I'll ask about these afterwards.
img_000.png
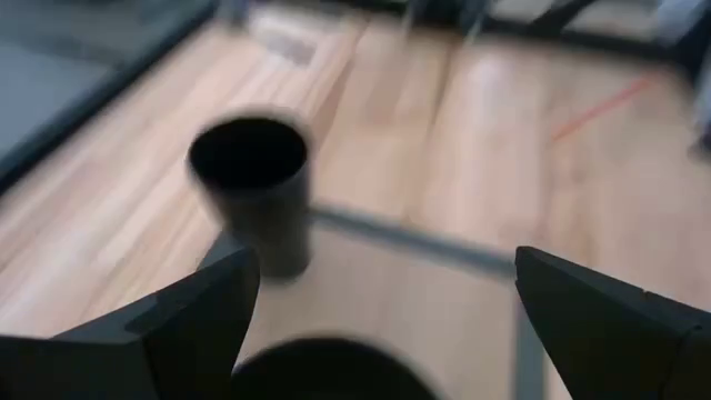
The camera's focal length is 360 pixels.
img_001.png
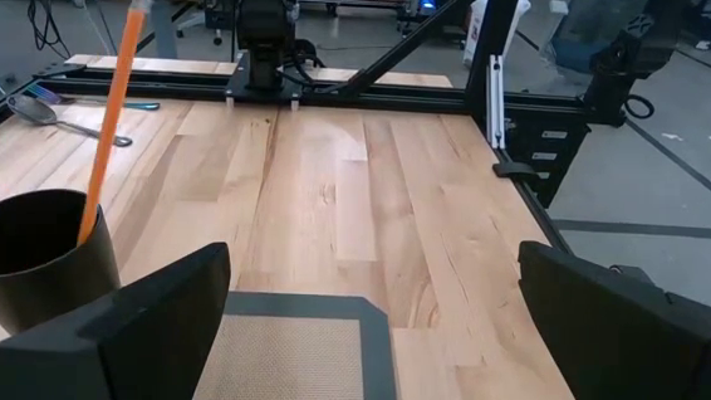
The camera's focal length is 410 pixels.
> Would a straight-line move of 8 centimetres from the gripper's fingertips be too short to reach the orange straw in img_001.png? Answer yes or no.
Yes.
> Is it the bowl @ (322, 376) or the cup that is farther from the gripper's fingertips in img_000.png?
cup
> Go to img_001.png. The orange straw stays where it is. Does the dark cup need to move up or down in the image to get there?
up
